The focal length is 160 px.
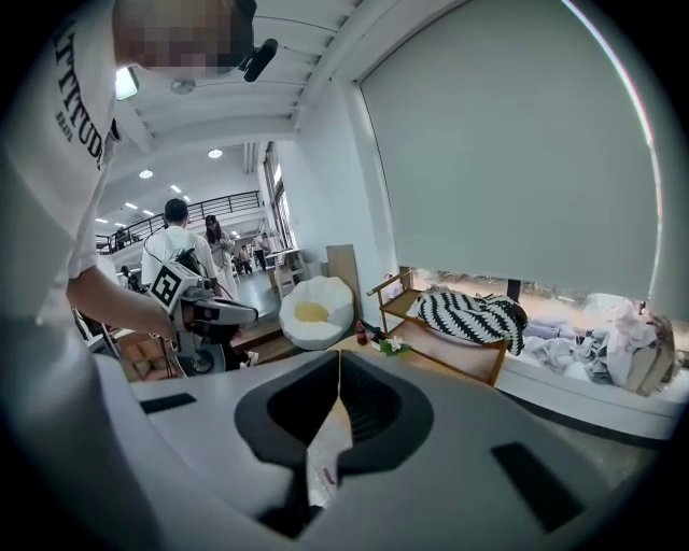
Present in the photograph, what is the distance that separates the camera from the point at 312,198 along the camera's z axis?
6.758 ft

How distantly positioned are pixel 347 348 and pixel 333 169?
5.228ft

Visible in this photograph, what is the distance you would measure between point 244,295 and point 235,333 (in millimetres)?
3389

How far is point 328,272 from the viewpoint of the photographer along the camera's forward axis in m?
2.238

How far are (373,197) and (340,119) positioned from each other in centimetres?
80.1

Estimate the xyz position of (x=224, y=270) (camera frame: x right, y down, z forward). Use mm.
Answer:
(-1833, -27, 2148)

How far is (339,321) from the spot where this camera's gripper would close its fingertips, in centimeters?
156.6

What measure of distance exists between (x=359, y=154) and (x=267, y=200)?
552.5cm

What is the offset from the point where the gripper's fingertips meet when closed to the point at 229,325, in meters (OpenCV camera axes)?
(-0.207, 0.045, 0.151)

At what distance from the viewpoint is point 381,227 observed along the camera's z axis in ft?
4.330

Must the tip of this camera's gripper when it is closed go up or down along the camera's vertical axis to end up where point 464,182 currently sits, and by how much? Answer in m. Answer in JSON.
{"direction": "up", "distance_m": 0.578}

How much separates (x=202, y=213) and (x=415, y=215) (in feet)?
24.169

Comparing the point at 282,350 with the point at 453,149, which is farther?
the point at 282,350

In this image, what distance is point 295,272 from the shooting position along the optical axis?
230.1cm

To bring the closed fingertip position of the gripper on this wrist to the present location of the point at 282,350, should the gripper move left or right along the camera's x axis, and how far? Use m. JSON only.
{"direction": "left", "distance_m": 0.658}

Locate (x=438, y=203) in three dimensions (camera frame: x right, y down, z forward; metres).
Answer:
(0.613, -0.452, 0.947)

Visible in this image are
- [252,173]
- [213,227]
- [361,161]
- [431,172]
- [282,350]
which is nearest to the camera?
[431,172]

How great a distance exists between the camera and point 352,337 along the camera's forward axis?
3.479 feet

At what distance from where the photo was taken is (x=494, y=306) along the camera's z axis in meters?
0.503

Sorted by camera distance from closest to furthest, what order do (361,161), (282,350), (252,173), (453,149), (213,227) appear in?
(453,149) < (361,161) < (282,350) < (213,227) < (252,173)

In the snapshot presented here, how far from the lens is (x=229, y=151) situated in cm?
483.6

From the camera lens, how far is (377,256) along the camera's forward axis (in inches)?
52.71

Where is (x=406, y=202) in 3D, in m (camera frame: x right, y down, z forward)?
(0.467, -0.536, 1.161)

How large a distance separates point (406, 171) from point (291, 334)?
5.830 feet

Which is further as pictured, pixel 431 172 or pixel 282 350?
pixel 282 350

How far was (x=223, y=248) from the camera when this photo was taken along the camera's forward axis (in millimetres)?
2053

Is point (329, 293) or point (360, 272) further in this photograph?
point (329, 293)
